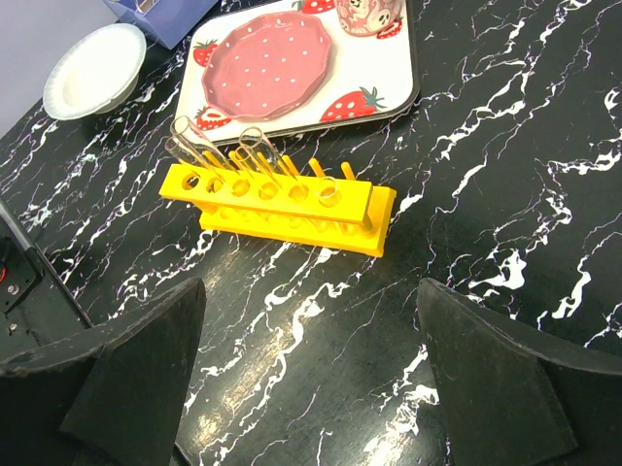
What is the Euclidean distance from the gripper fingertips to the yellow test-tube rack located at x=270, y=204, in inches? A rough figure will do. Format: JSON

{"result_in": 9}

